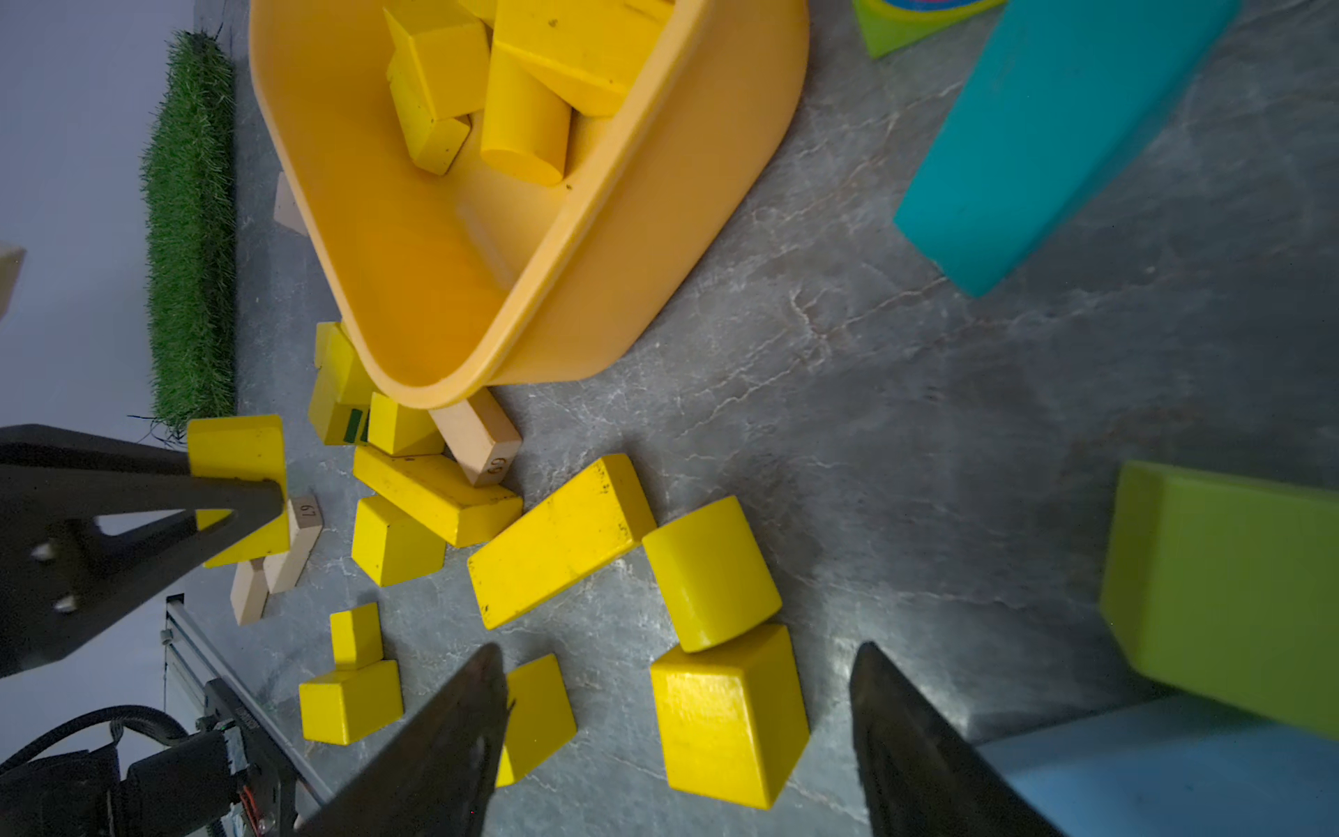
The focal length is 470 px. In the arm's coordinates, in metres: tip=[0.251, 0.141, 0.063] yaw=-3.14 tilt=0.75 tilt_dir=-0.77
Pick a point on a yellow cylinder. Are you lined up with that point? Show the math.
Yellow cylinder: at (709, 573)
Going straight down, the gripper lands at: (734, 628)
Error right in the picture ≈ -0.008 m
Error up in the picture ≈ 0.011 m
Picture right, in the arm's axes = (cos(yaw), sin(yaw)) = (cos(-3.14), sin(-3.14)) = (-1.000, -0.002)
Picture up, in the arm's axes = (-sin(yaw), cos(yaw)) = (0.002, -1.000)
Move = error right * picture right + error up * picture up = -0.008 * (-1.000, -0.002) + 0.011 * (0.002, -1.000) = (0.008, -0.011) m
Goal = tip + move = (0.251, 0.141) + (0.008, -0.011) = (0.259, 0.130) m
Distance to move = sqrt(0.008^2 + (-0.011)^2) = 0.014 m
Lined up (within 0.02 m)? 0.014 < 0.02, so yes
